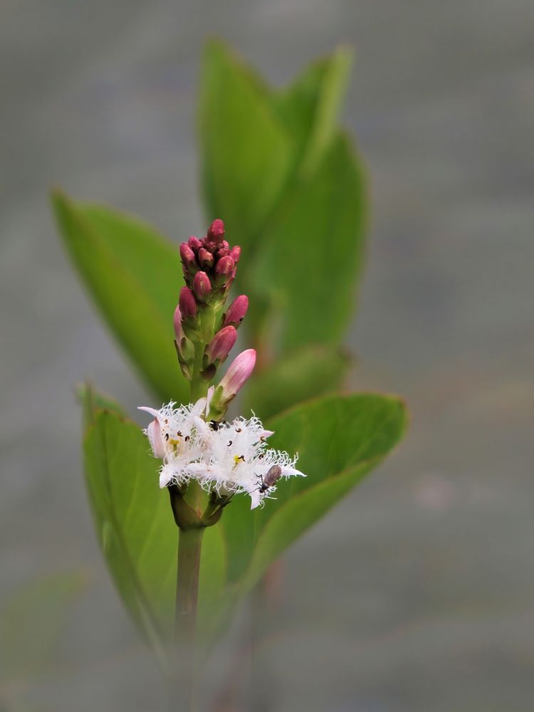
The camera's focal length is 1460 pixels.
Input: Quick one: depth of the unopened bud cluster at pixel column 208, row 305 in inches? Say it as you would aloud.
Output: Eleven inches.
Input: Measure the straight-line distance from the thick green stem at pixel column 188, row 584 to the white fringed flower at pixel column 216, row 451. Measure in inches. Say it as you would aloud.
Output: One inch.
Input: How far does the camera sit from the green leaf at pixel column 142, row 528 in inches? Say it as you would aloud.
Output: Twelve inches.
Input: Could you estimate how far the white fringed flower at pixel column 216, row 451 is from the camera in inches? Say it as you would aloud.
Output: Eleven inches.
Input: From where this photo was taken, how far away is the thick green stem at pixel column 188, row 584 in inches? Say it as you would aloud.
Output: Eleven inches.
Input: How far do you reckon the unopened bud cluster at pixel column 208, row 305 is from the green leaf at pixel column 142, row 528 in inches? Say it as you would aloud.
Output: Two inches.
